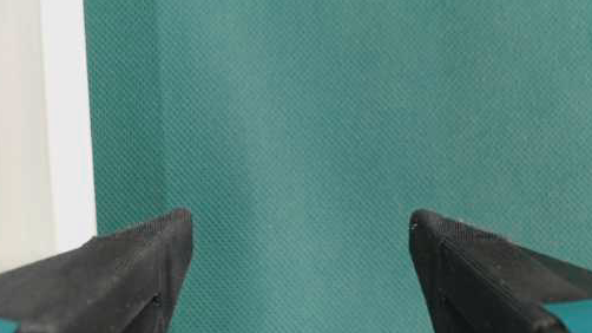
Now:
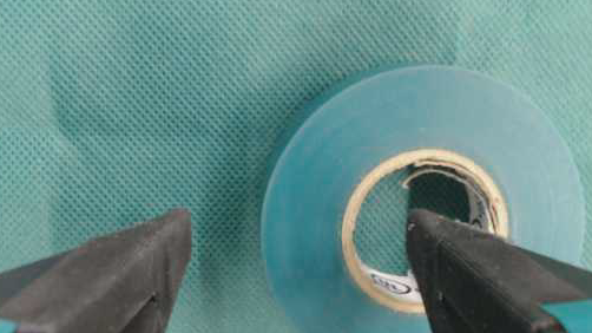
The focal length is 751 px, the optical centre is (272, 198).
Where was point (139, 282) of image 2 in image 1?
on the gripper
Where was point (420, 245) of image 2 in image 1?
on the gripper
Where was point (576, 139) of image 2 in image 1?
out of view
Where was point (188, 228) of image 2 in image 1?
moved
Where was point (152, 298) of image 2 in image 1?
on the gripper
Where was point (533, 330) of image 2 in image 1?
on the gripper
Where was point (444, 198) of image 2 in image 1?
out of view
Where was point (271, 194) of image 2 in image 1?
out of view
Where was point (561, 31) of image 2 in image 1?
out of view
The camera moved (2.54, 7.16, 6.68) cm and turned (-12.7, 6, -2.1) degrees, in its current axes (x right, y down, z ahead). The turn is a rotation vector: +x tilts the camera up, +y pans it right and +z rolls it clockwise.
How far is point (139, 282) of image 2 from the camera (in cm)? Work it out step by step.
Same point in image 1: it moves with the camera, so can't triangulate
Estimated depth: about 13.1 cm
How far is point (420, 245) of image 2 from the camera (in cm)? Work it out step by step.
Same point in image 1: it moves with the camera, so can't triangulate
Estimated depth: about 15.3 cm
